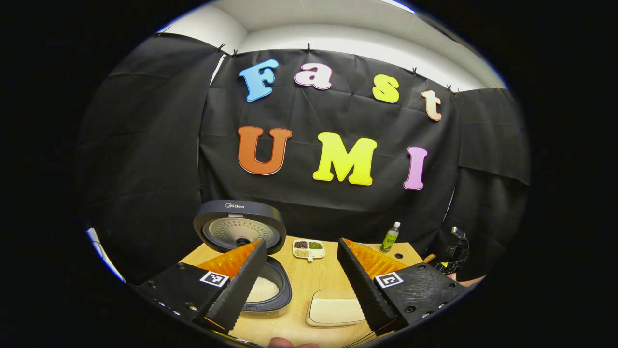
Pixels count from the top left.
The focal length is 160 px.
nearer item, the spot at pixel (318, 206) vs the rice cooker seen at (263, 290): the rice cooker seen at (263, 290)
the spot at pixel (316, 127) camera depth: 79 centimetres
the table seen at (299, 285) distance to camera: 41 centimetres
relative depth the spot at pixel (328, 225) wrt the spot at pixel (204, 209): 60 centimetres
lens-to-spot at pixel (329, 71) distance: 71 centimetres
